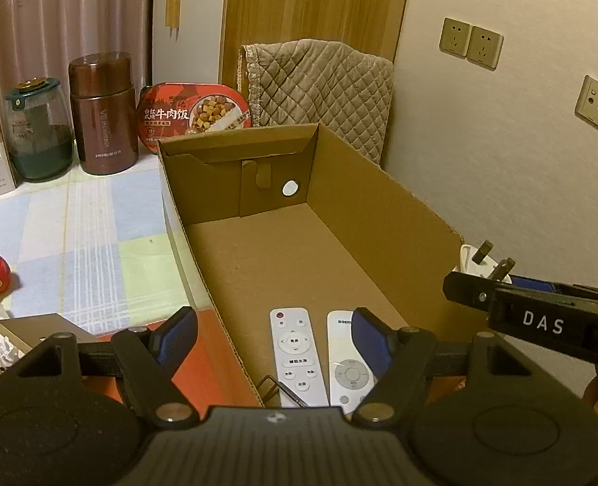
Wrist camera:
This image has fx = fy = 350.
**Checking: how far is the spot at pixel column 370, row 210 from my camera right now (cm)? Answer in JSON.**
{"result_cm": 39.1}

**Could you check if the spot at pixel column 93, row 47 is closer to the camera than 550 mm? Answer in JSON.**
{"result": false}

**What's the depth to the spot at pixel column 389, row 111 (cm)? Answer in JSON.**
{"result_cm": 93.9}

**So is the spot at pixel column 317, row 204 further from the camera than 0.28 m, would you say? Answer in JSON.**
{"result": true}

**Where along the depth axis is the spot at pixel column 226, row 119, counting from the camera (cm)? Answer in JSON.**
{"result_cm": 56.4}

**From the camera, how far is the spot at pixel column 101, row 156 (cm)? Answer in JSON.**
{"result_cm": 48.8}

